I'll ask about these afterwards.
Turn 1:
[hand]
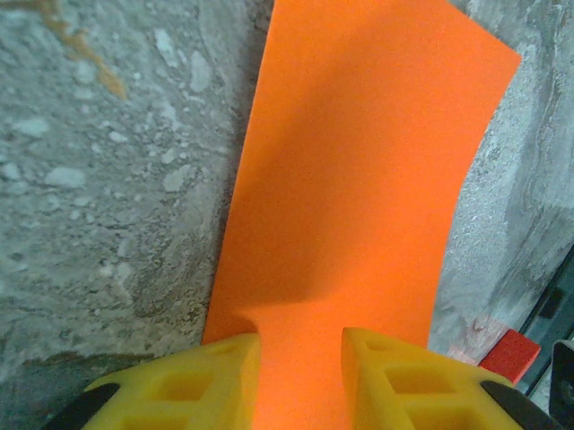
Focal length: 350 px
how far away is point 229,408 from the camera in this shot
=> It's roughly 2.4 inches from the lens.
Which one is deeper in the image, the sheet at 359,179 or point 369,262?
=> Point 369,262 is further.
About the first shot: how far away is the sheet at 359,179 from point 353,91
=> It comes to 0.9 inches.
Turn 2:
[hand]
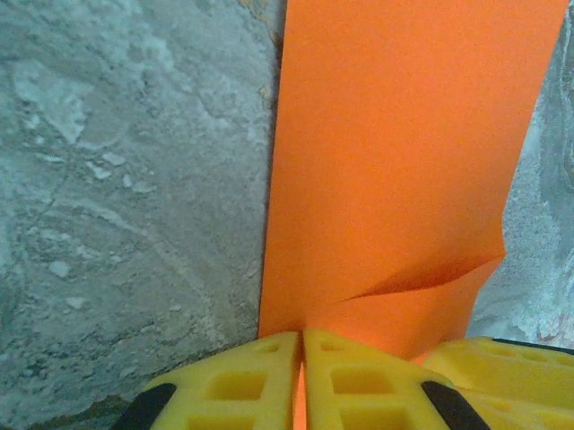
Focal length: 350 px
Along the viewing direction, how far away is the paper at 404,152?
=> It's roughly 3.5 inches from the lens.
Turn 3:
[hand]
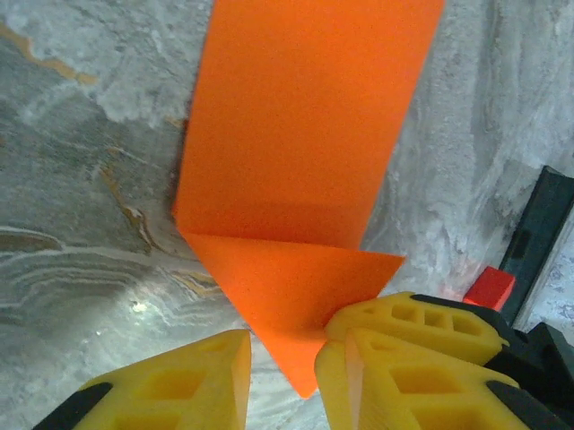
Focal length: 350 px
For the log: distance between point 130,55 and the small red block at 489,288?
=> Best guess: 15.9 inches.
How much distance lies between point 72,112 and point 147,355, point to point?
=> About 2.9 inches, straight-line.
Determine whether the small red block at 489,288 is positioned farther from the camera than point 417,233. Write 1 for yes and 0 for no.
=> 1
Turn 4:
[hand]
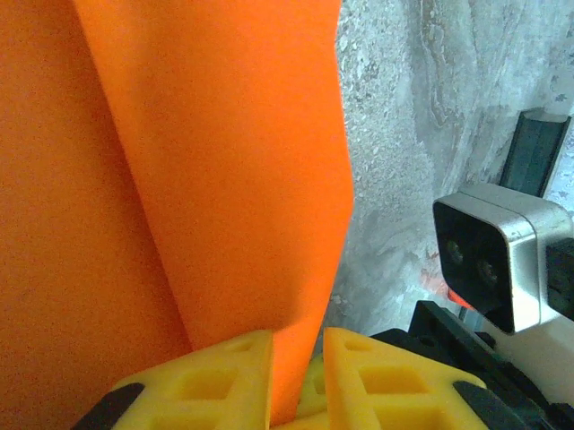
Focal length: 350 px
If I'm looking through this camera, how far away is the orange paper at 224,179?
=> 2.7 inches or so.
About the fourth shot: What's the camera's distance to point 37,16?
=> Around 1.9 inches.
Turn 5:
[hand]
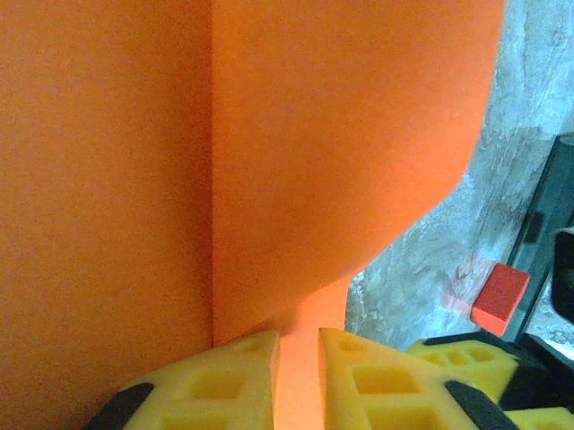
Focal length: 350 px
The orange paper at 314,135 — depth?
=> 3.0 inches or so.
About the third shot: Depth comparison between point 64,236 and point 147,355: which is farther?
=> Point 147,355 lies farther out.
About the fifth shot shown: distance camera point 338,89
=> About 3.0 inches from the camera.
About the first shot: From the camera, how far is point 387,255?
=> That's 4.5 inches.
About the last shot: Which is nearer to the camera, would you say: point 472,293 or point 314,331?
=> Point 314,331, by the look of it.
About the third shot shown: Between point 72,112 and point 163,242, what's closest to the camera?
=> Point 72,112 is closer.
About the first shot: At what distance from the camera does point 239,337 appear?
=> The camera is 3.2 inches from point 239,337.
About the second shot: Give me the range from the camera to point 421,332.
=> It's 4.7 inches away.
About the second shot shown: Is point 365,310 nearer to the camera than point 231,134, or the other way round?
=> Looks like point 231,134.
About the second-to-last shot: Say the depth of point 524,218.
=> Depth: 4.1 inches.
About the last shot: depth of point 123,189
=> 2.1 inches.
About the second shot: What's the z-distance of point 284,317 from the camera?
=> Maybe 3.4 inches.
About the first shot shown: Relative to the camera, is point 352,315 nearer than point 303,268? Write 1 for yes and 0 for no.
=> 0
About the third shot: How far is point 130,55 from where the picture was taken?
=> Its depth is about 2.9 inches.
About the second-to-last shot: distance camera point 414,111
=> Maybe 6.0 inches.
